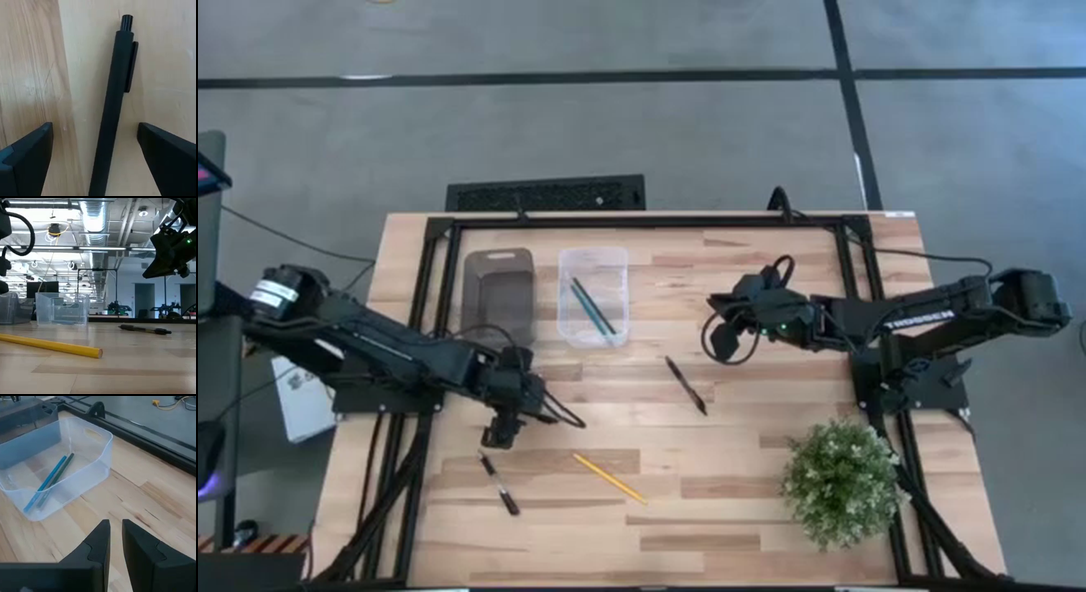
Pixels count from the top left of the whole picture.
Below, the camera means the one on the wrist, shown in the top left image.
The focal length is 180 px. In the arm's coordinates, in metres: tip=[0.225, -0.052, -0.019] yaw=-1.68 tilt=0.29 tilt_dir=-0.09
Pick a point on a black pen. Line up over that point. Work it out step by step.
Black pen: at (112, 103)
Where the gripper would land: (95, 130)
Offset right in the picture ≈ 0.008 m
Offset up in the picture ≈ 0.017 m
Picture right, in the arm's axes = (cos(yaw), sin(yaw)) = (cos(-1.68), sin(-1.68)) = (-0.109, -0.994)
Picture up, in the arm's axes = (-sin(yaw), cos(yaw)) = (0.994, -0.109)
Move = offset right × picture right + offset up × picture up = 0.008 × (-0.109, -0.994) + 0.017 × (0.994, -0.109) = (0.016, -0.010) m
Goal = tip + move = (0.225, -0.052) + (0.016, -0.010) = (0.241, -0.062) m
Length of the move = √(0.016² + (-0.010)²) = 0.019 m
Lined up before the move (within 0.02 m)? 0.019 < 0.02, so yes
